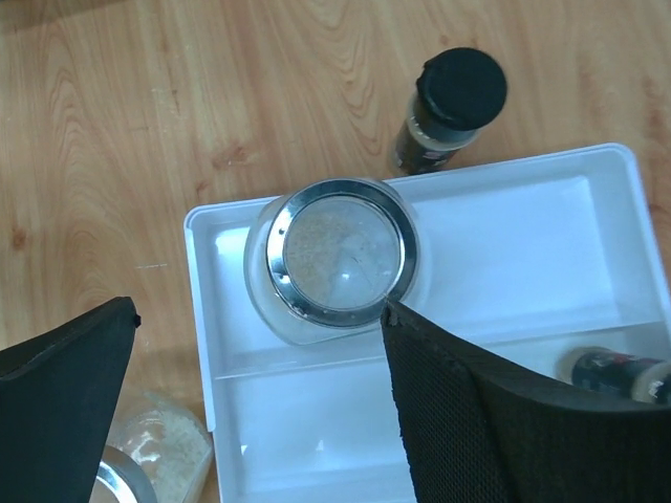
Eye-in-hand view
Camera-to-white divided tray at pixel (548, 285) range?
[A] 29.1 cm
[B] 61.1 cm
[A] 29.1 cm
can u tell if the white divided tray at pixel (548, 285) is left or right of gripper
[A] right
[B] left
[A] right
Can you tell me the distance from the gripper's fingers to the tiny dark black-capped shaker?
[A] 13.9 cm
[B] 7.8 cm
[A] 13.9 cm
